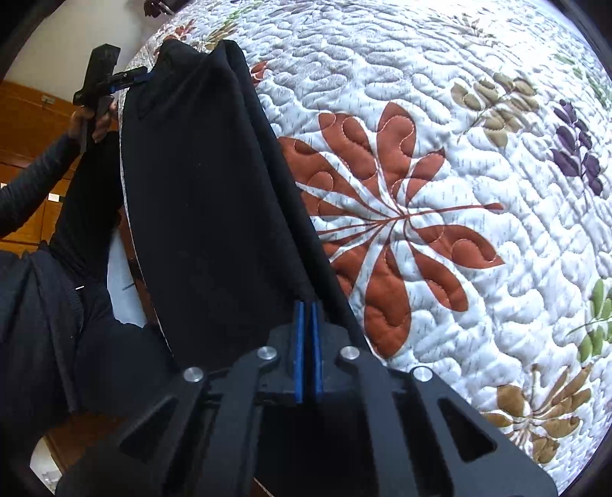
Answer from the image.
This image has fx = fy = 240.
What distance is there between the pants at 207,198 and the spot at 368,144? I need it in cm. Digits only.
11.0
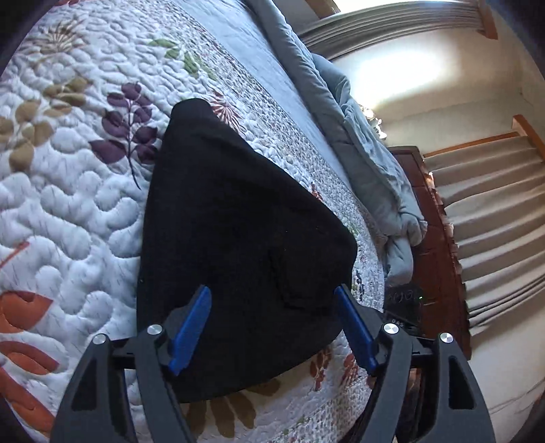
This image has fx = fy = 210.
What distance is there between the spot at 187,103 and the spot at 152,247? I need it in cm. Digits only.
12.7
